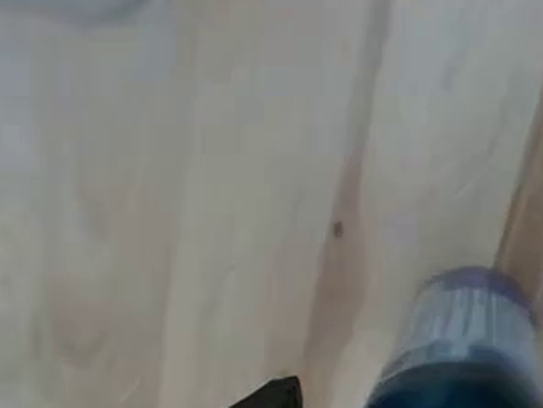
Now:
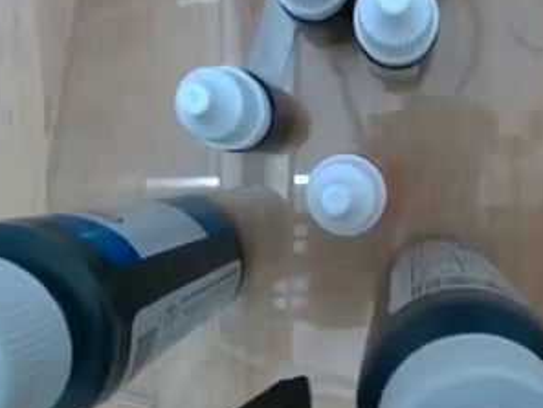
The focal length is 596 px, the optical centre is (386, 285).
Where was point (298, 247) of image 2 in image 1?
out of view
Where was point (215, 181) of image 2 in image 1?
out of view
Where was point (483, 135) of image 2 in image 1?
out of view
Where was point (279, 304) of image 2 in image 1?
out of view
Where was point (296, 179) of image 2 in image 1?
out of view
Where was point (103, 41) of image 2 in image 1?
out of view
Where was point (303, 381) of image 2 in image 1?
on the gripper
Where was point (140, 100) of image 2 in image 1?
out of view
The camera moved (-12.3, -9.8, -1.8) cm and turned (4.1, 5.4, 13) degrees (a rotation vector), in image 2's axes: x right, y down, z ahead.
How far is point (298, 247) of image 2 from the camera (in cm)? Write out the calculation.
In image 1: out of view, so can't triangulate
Estimated depth ≈ 16.9 cm
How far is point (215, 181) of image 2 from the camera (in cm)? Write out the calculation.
In image 1: out of view, so can't triangulate
Estimated depth ≈ 16.5 cm
